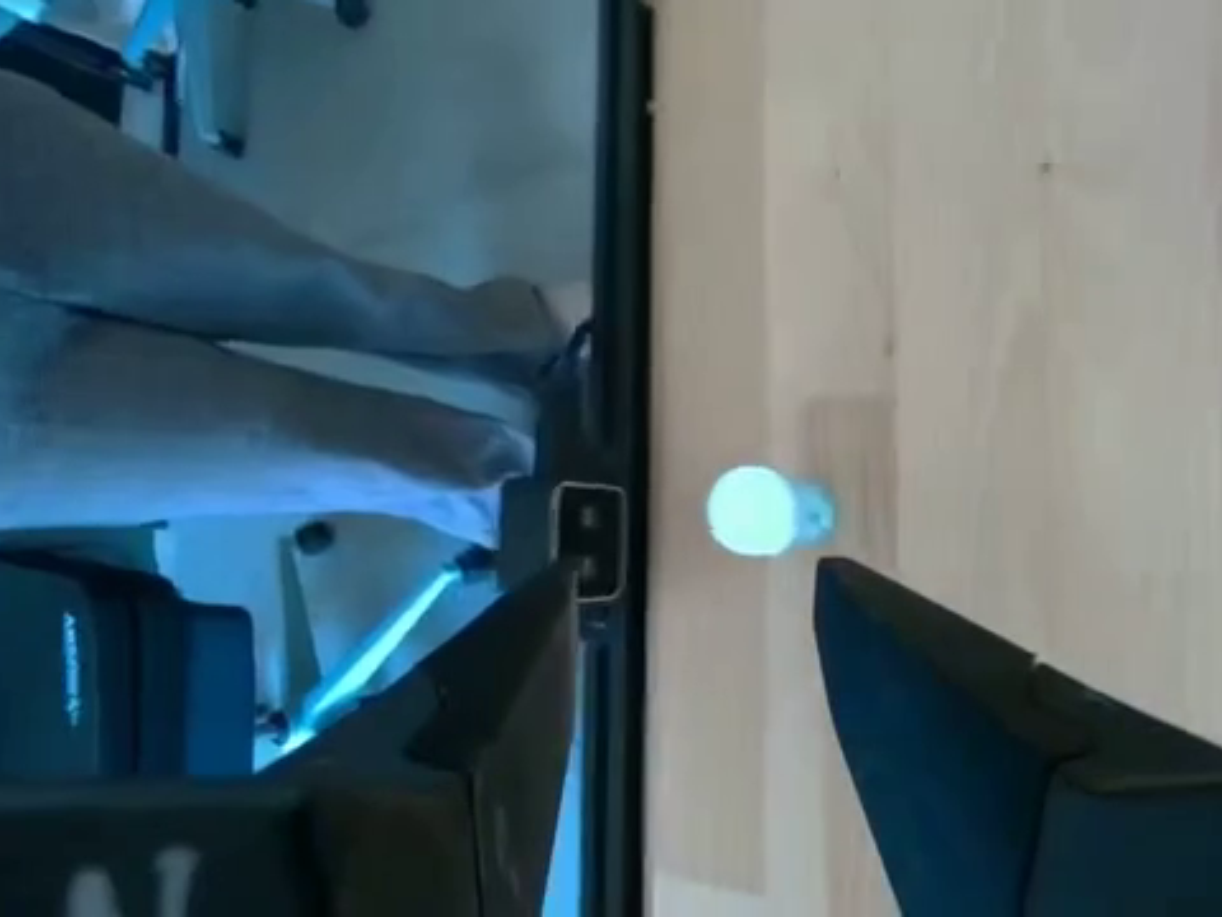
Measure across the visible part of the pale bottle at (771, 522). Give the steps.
Physical size: about 2.6 cm
Edge pixels: (771, 467), (771, 556)
Apparent size = 556 - 467 = 89 px
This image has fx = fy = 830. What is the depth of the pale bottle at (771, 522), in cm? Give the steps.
Distance = focal length * physical size / apparent size = 830 * 2.6 / 89 = 24.2 cm
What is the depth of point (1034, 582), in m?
0.26
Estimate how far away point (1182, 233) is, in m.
0.25
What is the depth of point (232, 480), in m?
0.76
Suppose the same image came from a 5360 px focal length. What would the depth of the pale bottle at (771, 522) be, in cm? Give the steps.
Distance = focal length * physical size / apparent size = 5360 * 2.6 / 89 = 156.6 cm
